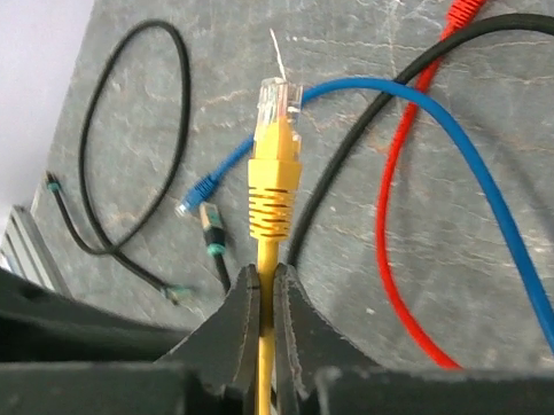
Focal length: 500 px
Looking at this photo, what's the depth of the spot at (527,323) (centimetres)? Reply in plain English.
That's 20.7 centimetres.
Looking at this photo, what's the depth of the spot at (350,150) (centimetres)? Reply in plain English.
That's 28.6 centimetres.
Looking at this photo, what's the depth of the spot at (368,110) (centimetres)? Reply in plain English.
That's 27.2 centimetres.
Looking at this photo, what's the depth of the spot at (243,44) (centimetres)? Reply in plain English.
That's 37.2 centimetres.
